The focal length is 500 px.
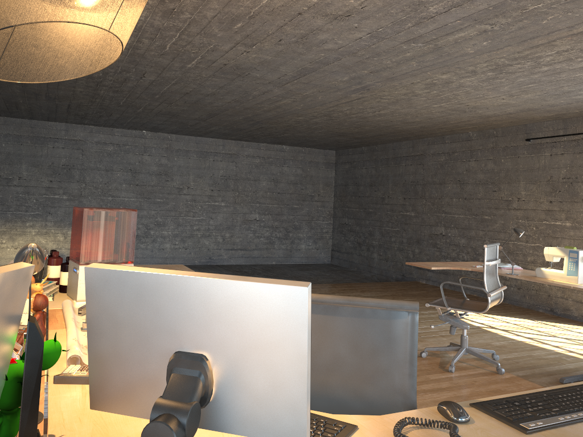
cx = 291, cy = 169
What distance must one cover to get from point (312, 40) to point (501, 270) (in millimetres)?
2756

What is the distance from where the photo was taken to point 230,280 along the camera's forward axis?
0.95 meters

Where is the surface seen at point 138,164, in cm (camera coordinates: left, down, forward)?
(297, -11, 972)

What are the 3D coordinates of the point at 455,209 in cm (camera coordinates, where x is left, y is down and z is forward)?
(-264, 64, 810)

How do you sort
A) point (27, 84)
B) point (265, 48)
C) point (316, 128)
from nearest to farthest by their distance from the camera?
point (265, 48) → point (27, 84) → point (316, 128)

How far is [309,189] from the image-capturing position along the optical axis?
1133cm

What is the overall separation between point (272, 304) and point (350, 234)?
10.1 meters

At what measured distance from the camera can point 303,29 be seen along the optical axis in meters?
3.62

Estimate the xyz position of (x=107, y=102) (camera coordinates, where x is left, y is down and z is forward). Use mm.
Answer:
(2512, -922, 6855)

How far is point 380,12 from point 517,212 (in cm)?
487

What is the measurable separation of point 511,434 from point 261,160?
973cm

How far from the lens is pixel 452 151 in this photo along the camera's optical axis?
8.25 meters

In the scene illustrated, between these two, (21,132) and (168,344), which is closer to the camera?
(168,344)

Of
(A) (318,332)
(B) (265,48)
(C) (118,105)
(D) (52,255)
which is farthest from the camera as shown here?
(C) (118,105)

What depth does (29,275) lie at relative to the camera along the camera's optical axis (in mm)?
1006

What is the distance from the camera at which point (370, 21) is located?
3.40 meters

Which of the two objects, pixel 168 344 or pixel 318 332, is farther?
pixel 318 332

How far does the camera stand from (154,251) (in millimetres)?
9792

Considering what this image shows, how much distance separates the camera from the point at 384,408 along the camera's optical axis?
1390 mm

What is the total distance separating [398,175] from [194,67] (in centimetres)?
561

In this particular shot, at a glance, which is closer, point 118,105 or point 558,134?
point 558,134

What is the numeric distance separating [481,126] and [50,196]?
7.40 metres

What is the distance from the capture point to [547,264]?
655 centimetres
